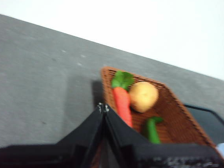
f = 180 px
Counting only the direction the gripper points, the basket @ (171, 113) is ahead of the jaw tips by 25.8 centimeters.
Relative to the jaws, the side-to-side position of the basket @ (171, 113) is 15.9 centimeters to the right.
